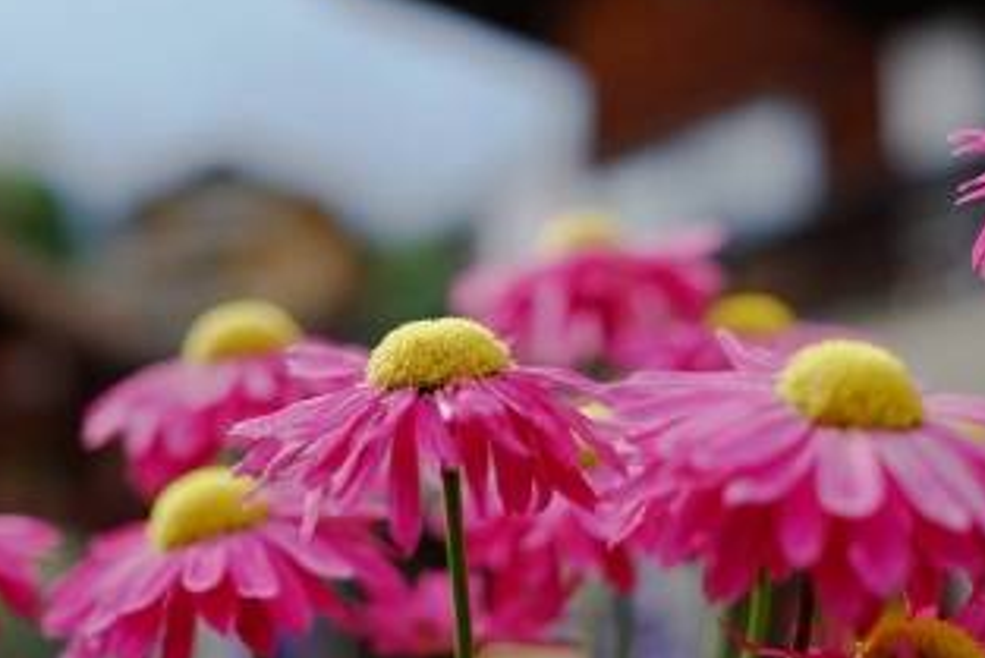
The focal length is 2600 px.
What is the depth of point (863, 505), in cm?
32.0
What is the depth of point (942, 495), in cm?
32.6
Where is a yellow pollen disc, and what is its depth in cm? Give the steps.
Position in the image: (435, 354)
Edge pixels: (369, 363), (505, 344)
Size in pixels = sqrt((505 - 369)^2 + (363 - 344)^2) = 137 px
Physical size ≈ 2.0 cm
Depth = focal length * physical size / size in pixels = 2600 * 2.0 / 137 = 38.0 cm
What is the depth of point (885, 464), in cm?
33.2
